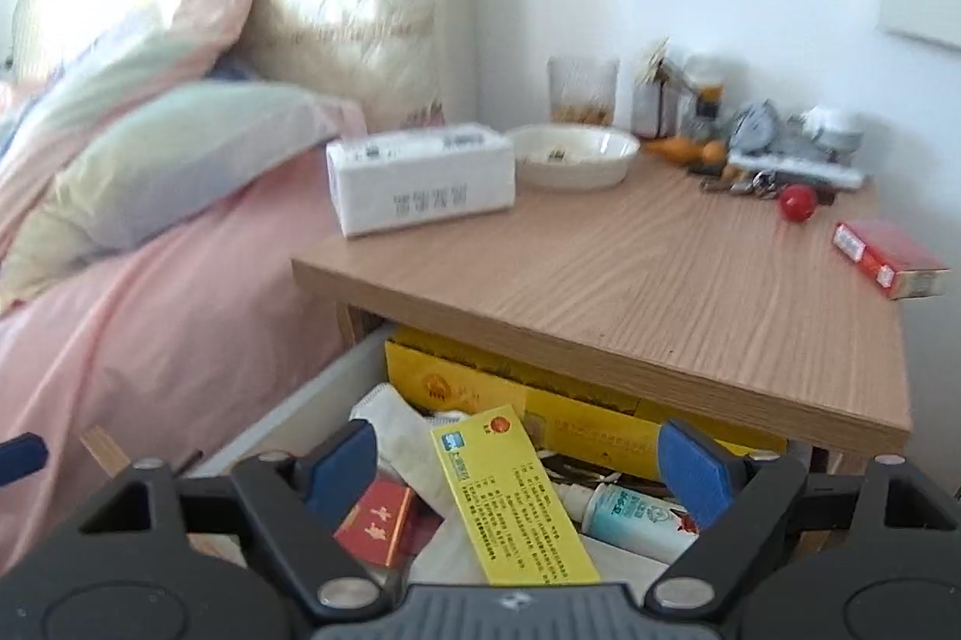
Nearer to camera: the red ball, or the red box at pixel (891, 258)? Closer: the red box
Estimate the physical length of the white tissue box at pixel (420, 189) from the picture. I'd say 0.139m.
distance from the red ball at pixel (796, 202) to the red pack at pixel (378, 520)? It's about 0.391m.
